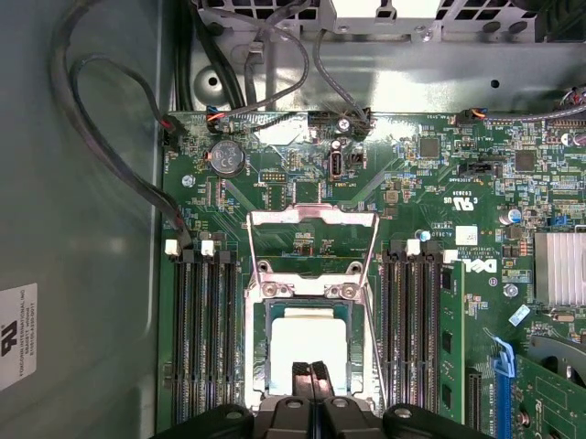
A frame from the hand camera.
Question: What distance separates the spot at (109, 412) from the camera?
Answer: About 172 mm.

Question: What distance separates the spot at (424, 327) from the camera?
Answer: About 211 mm.

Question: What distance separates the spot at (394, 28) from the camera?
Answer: About 148 mm.

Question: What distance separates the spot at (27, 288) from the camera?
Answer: About 116 mm.

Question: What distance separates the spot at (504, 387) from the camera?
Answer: About 203 mm.

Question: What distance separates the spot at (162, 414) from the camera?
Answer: About 213 mm.

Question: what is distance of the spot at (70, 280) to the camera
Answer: I'd estimate 139 mm.

